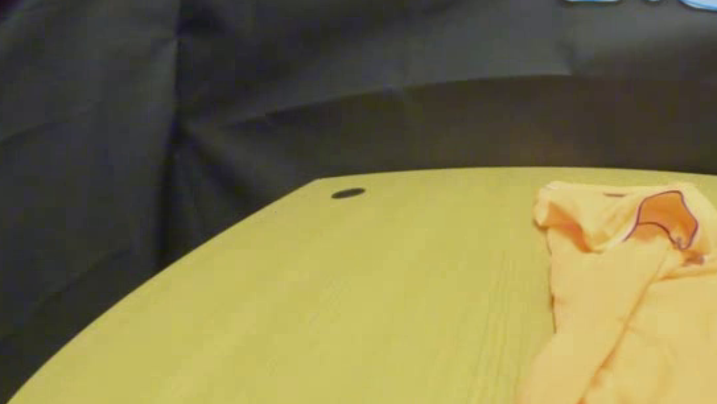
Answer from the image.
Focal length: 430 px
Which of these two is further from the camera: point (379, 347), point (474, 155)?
point (474, 155)

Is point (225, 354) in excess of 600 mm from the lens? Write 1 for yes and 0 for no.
0

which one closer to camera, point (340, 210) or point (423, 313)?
point (423, 313)

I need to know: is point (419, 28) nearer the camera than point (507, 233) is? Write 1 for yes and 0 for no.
0

